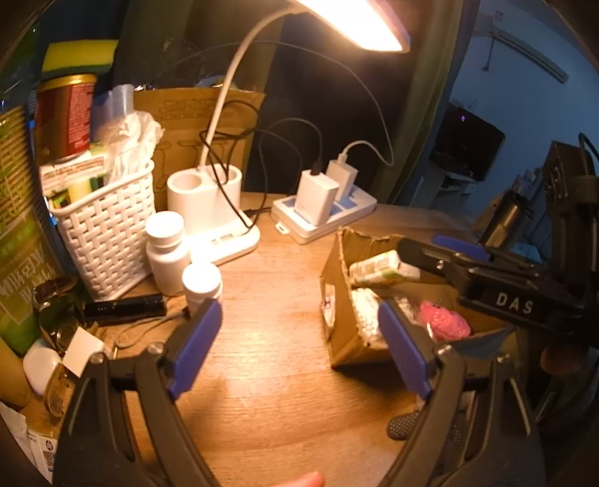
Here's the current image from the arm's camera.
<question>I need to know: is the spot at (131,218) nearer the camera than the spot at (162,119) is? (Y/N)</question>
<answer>Y</answer>
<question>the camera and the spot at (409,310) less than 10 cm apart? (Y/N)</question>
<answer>N</answer>
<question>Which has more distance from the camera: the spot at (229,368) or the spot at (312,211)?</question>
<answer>the spot at (312,211)</answer>
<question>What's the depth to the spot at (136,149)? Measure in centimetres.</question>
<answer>14.1 cm</answer>
